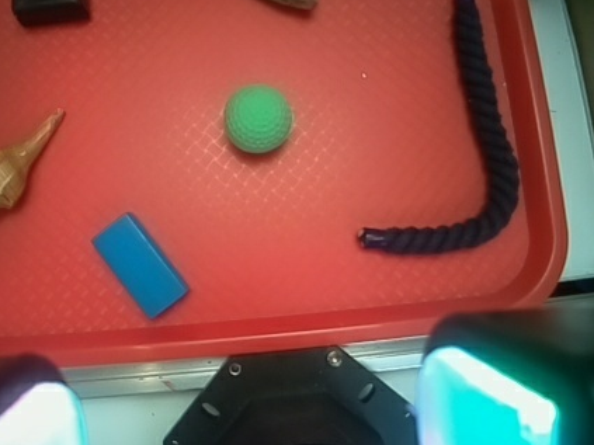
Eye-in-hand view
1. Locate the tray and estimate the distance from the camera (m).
(253,330), 0.277 meters
